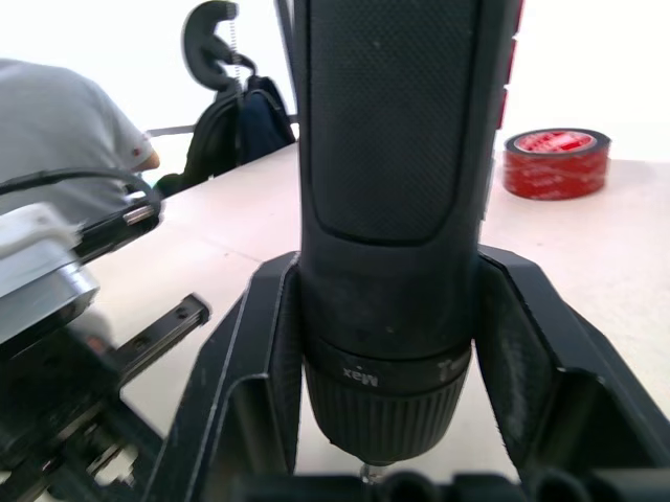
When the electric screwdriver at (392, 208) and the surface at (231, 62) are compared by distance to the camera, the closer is the electric screwdriver at (392, 208).
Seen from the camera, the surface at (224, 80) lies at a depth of 788 mm.
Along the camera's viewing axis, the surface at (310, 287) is 79 mm out.
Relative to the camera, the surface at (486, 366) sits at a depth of 80 mm.
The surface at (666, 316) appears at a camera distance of 261 mm.
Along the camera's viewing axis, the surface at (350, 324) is 76 mm out.
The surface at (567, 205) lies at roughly 422 mm from the camera.
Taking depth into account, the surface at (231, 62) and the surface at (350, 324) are 850 mm apart.
